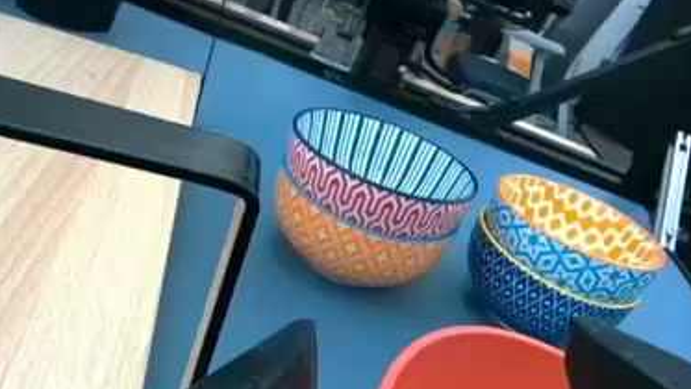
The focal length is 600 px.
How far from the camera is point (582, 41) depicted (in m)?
2.408

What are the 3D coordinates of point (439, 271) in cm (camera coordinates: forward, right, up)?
(43.3, 7.0, -5.6)

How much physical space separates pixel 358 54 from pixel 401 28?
0.060 m

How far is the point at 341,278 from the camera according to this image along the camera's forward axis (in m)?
0.360

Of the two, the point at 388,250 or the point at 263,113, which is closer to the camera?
the point at 388,250

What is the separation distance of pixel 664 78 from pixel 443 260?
1.505ft

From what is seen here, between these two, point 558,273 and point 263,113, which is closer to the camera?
point 558,273

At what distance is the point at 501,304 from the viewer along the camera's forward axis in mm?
371

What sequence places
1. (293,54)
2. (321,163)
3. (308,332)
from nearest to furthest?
(308,332), (321,163), (293,54)

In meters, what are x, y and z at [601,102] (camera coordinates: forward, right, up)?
(0.745, 0.323, 0.116)

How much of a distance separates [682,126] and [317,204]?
1.951ft

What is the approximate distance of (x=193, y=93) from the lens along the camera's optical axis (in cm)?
45.4

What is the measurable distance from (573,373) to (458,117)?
0.665 metres

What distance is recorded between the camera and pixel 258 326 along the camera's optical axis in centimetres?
32.2

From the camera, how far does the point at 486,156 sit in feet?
2.285

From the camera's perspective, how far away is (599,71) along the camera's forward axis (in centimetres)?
72.3

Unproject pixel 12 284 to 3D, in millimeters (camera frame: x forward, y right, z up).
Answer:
(232, -125, -34)

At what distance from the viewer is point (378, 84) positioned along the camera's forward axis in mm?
730

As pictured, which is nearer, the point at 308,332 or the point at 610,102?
the point at 308,332

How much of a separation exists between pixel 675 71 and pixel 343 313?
582mm

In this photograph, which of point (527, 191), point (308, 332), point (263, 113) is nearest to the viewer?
point (308, 332)

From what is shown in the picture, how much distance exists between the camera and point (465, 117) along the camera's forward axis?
746 mm

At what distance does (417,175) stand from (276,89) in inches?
10.05
